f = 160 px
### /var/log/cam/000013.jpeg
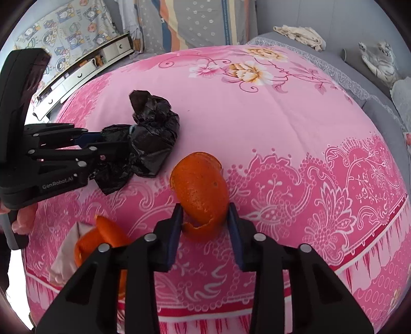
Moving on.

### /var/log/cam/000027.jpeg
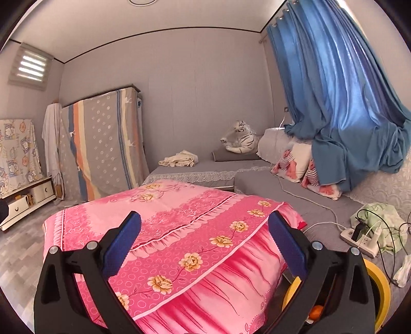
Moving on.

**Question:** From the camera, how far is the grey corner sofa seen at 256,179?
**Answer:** I'd say 128.6 cm.

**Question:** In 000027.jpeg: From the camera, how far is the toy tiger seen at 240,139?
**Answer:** Depth: 234.6 cm.

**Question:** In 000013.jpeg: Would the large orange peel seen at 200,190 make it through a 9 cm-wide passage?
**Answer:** yep

